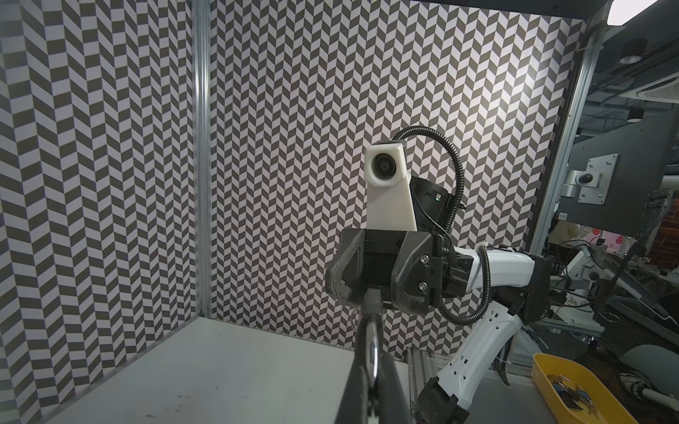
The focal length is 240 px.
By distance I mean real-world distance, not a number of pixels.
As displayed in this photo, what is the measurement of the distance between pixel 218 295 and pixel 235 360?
0.943ft

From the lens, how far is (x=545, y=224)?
651 millimetres

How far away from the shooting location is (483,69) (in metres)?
0.620

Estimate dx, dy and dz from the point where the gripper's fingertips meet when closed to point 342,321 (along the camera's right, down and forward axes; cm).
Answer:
(-8.3, 23.4, 72.0)

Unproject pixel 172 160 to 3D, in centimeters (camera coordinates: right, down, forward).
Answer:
(-53.4, -18.5, 65.1)

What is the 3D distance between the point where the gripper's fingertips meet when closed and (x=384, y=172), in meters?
0.152

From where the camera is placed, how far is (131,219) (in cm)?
57.4

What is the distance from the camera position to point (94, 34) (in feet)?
1.502

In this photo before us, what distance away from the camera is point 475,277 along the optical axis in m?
0.352

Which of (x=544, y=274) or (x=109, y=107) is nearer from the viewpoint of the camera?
(x=544, y=274)

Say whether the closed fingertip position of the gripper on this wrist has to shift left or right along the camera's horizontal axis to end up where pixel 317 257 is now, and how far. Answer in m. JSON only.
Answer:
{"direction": "left", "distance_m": 0.160}

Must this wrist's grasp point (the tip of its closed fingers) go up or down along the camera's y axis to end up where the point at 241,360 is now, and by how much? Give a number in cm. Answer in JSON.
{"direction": "down", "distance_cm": 27.2}

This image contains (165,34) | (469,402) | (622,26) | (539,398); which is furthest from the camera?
(539,398)

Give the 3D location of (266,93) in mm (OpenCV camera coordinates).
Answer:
(-289, -379, 687)

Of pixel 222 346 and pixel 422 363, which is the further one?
pixel 422 363

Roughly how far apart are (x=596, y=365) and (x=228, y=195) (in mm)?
1461

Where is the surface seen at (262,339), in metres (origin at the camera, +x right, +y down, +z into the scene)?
(-0.321, 0.307, 0.730)

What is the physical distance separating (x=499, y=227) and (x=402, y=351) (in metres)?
0.483

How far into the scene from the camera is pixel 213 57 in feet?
2.231

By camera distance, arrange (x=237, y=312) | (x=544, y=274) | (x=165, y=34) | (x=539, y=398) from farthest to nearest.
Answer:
1. (x=237, y=312)
2. (x=539, y=398)
3. (x=165, y=34)
4. (x=544, y=274)

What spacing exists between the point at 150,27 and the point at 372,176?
0.722m

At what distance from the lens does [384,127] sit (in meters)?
0.675

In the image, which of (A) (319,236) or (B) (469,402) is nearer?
(B) (469,402)

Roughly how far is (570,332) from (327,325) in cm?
108.8

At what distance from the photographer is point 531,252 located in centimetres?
67.2

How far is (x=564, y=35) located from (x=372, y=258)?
0.769 meters

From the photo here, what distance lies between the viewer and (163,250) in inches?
26.12
